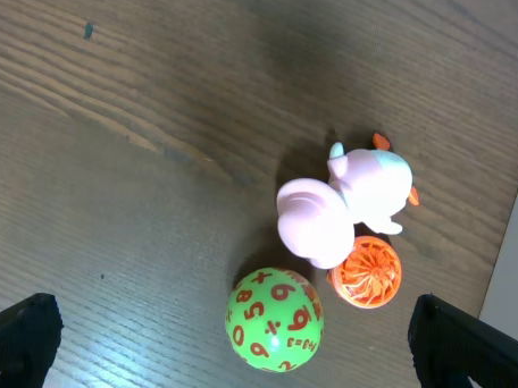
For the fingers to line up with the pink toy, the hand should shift 9.6 cm to the right.
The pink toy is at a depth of 25.9 cm.
